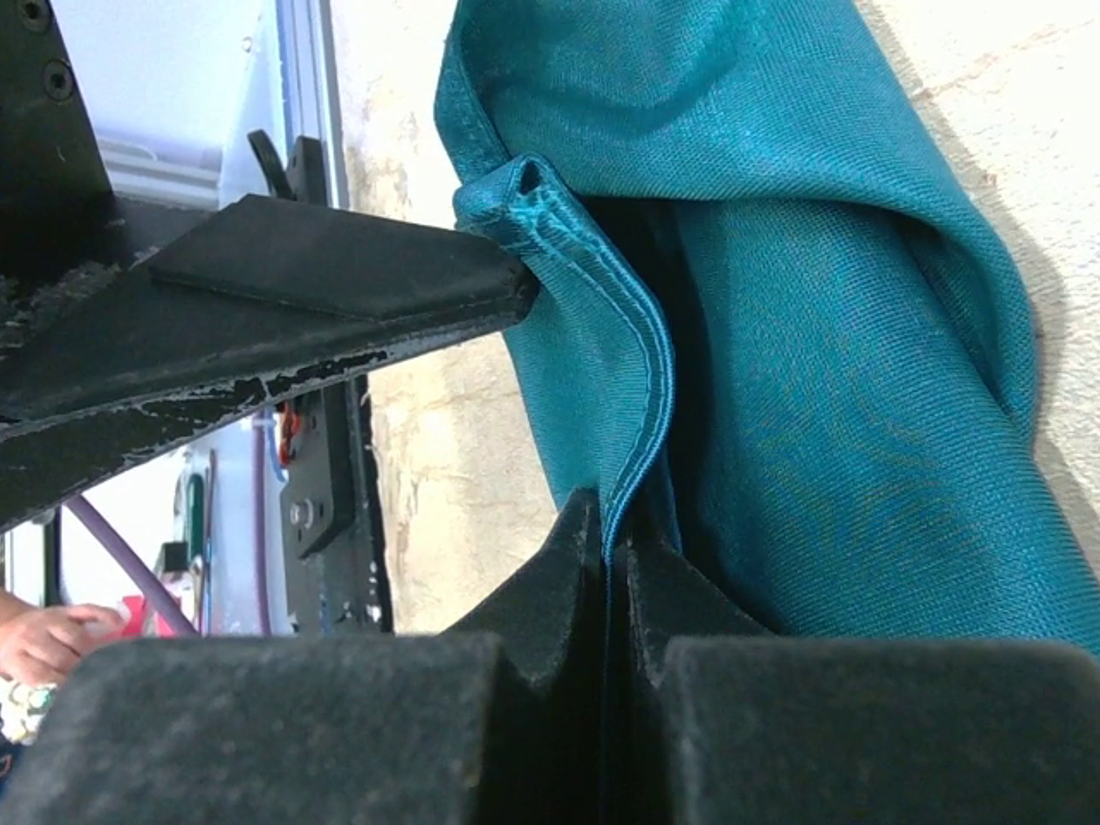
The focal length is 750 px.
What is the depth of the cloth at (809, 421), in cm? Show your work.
Real span ~ 6.9 cm
Opposite edges: (603, 497), (1033, 339)
Span in the image = sqrt((1033 - 603)**2 + (497 - 339)**2) = 458 px
Distance = focal length * real span / span in the image = 750 * 6.9 / 458 = 11.3 cm
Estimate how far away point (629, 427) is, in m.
0.12
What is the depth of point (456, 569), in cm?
23.2
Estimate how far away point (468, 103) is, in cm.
12.4
